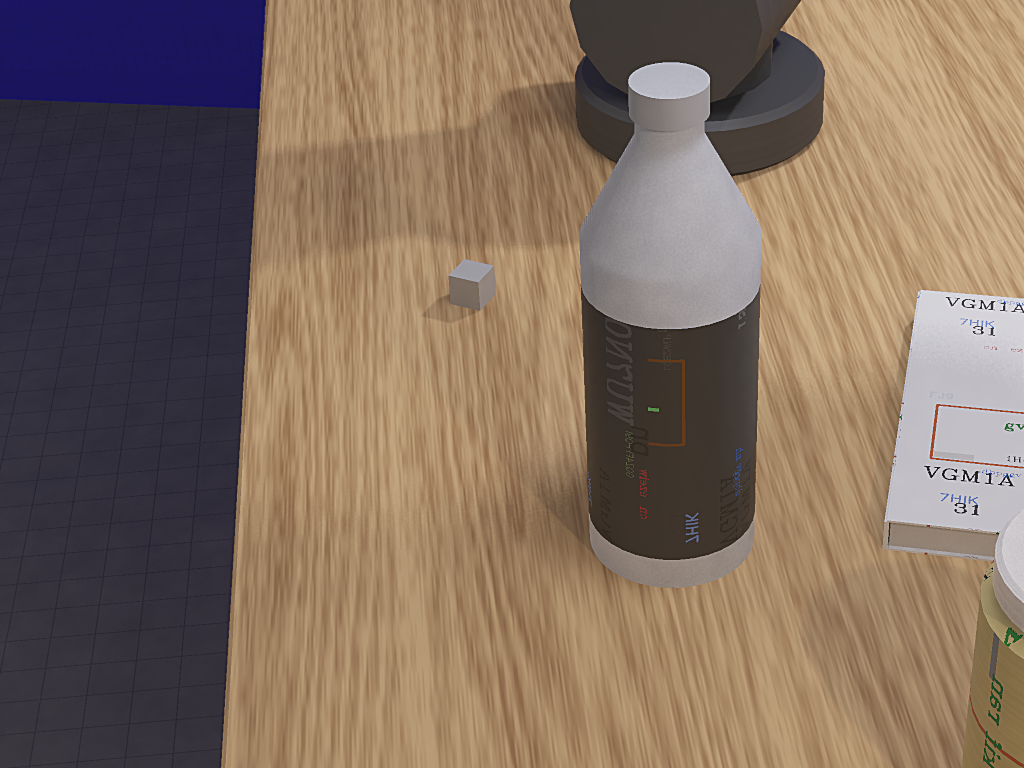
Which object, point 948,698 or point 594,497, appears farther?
point 594,497

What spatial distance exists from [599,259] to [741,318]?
2.35 inches

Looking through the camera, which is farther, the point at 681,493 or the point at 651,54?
the point at 651,54

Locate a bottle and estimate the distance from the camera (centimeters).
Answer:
[671, 345], 76.9 centimeters

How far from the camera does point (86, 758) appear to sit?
6.868ft

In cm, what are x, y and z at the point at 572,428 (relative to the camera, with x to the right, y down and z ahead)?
(2.8, 2.0, 93.3)

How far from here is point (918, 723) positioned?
0.77m

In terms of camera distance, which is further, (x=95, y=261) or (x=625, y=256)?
(x=95, y=261)

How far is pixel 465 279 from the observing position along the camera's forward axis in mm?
1012

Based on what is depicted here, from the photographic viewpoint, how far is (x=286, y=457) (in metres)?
0.93

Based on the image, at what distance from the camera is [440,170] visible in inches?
44.89

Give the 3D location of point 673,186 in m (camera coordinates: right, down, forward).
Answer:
(0.060, -0.073, 0.748)

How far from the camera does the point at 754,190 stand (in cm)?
110.4

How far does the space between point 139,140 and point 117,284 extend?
43.4 centimetres

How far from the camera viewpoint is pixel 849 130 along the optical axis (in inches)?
45.47

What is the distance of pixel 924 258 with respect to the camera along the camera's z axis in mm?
1038

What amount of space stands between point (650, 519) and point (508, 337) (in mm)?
203

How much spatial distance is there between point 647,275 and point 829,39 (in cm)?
54.8
